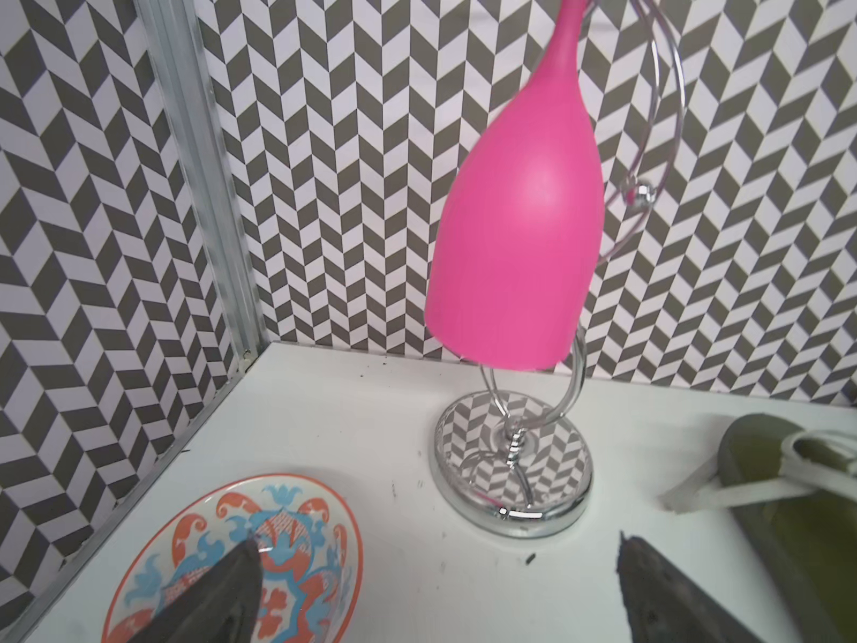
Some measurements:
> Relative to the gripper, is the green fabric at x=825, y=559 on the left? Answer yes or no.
No.
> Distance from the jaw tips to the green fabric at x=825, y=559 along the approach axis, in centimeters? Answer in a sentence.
The approach-axis offset between the TCP and the green fabric at x=825, y=559 is 8.6 cm.
